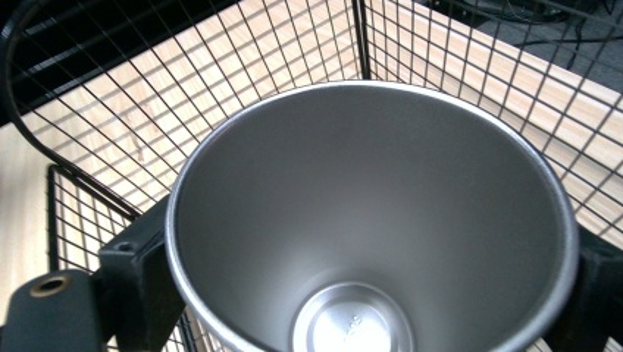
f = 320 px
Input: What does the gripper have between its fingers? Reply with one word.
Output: Cup
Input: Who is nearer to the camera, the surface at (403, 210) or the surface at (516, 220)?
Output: the surface at (516, 220)
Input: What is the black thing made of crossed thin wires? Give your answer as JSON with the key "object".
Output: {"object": "wire basket"}
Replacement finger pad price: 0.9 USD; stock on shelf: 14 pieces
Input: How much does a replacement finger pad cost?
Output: A replacement finger pad costs 0.9 USD.
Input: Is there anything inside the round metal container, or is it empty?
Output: It is empty.
